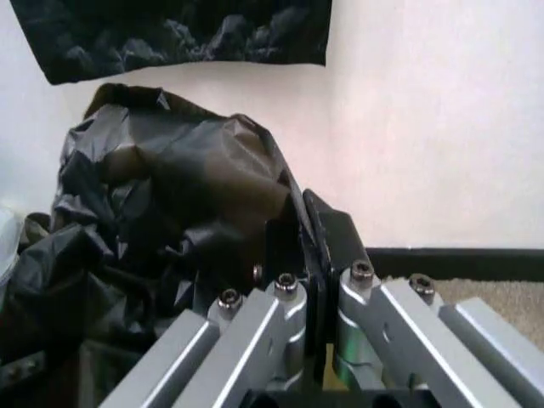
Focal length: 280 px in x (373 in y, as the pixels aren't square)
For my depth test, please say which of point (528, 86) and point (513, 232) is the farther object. Seen from the camera, of point (528, 86) and point (513, 232) the further one is point (513, 232).
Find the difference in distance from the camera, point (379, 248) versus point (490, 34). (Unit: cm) The extra depth of point (379, 248) over point (490, 34) is 15.6 centimetres.
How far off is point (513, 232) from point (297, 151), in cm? A straight line from point (297, 151) to point (513, 232) would be 33.3 centimetres long.
